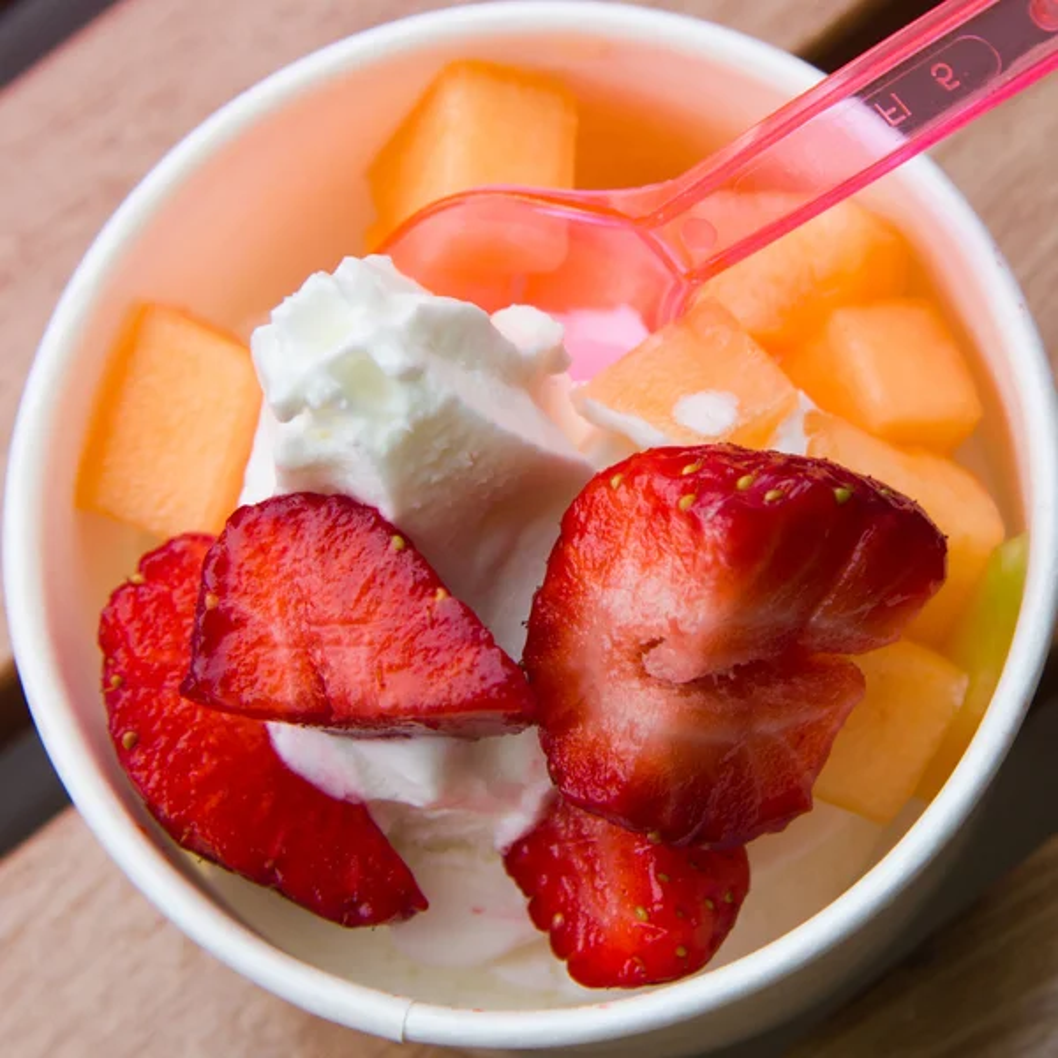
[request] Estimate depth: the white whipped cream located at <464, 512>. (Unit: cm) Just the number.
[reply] 18.0
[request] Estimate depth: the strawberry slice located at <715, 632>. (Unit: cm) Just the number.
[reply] 16.5
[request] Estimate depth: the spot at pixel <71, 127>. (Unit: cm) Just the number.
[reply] 22.5
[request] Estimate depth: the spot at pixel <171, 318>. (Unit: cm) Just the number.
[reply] 20.1
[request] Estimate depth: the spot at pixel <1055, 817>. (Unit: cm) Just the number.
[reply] 20.8
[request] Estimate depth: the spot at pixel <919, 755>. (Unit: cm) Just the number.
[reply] 18.7
